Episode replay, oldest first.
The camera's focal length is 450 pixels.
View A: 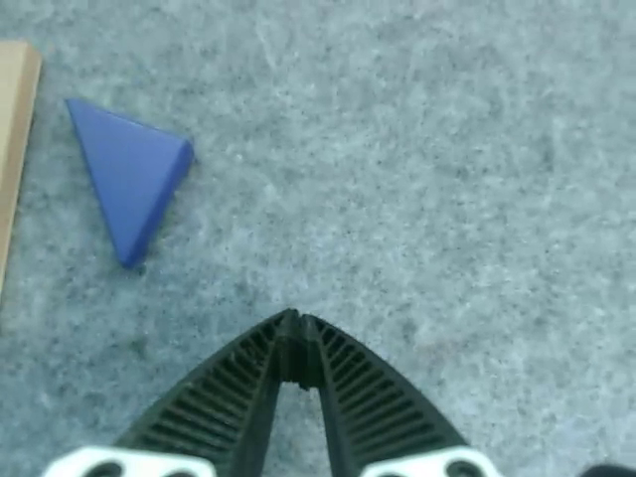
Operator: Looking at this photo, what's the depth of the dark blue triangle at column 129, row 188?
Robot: 147 mm
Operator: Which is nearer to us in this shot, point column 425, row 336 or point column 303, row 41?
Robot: point column 425, row 336
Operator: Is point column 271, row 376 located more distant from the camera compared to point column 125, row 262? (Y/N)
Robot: N
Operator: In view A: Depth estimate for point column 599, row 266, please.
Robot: 145 mm
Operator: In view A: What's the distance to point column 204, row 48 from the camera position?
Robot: 169 mm
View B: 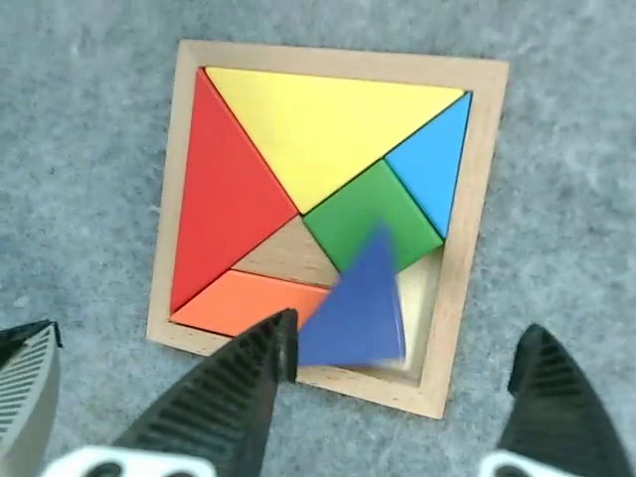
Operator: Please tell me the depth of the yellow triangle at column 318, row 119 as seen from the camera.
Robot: 159 mm
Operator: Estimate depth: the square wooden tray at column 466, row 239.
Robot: 149 mm
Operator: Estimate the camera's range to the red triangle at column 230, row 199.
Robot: 170 mm
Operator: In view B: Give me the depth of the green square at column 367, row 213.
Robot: 155 mm
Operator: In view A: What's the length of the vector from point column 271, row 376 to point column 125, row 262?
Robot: 67 mm
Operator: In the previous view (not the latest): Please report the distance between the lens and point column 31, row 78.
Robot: 165 mm
